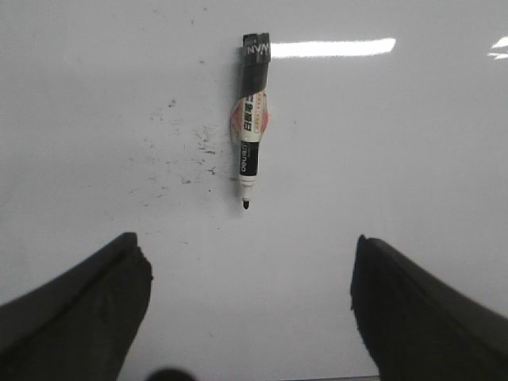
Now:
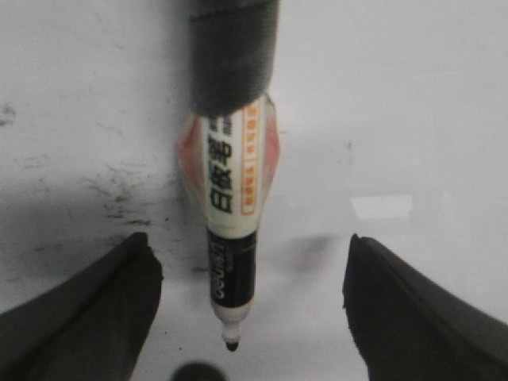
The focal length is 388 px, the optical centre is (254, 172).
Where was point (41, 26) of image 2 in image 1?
[192, 73]
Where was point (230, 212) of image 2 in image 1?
[250, 130]
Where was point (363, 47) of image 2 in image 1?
[296, 84]
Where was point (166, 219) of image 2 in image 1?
[221, 151]
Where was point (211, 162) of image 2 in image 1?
[245, 112]
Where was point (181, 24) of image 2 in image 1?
[236, 74]
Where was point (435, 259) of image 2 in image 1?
[337, 181]
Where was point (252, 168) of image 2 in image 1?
[258, 114]
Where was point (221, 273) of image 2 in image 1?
[245, 158]
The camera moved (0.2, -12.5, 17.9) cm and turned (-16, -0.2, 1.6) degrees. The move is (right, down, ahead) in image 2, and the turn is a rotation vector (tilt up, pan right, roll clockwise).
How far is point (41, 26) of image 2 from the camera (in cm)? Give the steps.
Match in image 1: (192, 73)
Lens distortion: small
With the camera's turn undone = (192, 73) rotated by (16, 0.2, -1.6) degrees = (181, -53)
Disparity in x = 181 - 41 = 140 px
Pixels from centre = 181 - 254 = -73 px
Depth = (focal length * move right - pixels from centre * move ahead) / disparity = (388 * 0.2 - (-73) * 17.9) / 140 = (77.6 - (-1306.7)) / 140 = 1384.3 / 140 = 9.9 cm
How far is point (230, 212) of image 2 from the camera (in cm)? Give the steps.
Match in image 1: (250, 130)
Lens distortion: small
With the camera's turn undone = (250, 130) rotated by (16, 0.2, -1.6) degrees = (248, 14)
Disparity in y = 14 - 212 = -198 px
Pixels from centre = 14 - 172 = -158 px
Depth = (focal length * move down - pixels from centre * move ahead) / disparity = (388 * (-12.5) - (-158) * 17.9) / (-198) = (-4850 - (-2828.2)) / (-198) = -2021.8 / (-198) = 10.2 cm
